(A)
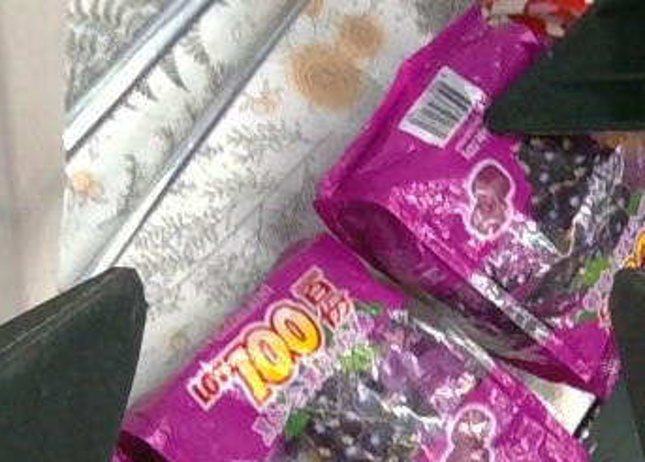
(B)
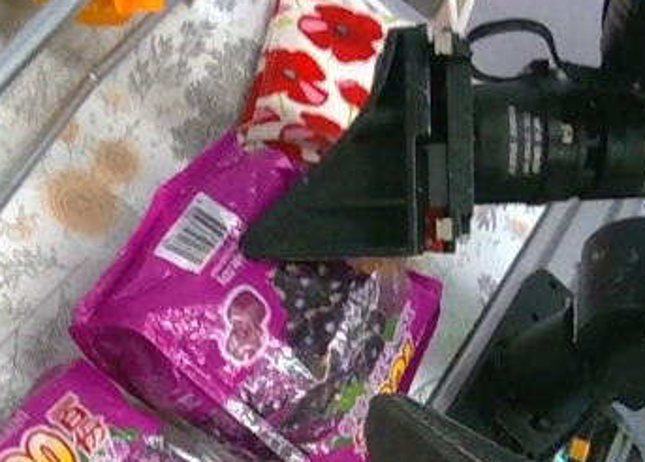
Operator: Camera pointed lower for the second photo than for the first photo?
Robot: No.
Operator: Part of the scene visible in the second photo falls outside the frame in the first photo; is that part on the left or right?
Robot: Right.
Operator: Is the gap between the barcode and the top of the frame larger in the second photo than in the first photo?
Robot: Yes.
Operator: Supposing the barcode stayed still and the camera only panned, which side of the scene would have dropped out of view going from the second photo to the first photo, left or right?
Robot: Right.
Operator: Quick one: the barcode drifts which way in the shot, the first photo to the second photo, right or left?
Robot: Left.
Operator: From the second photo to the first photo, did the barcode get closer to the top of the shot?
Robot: Yes.
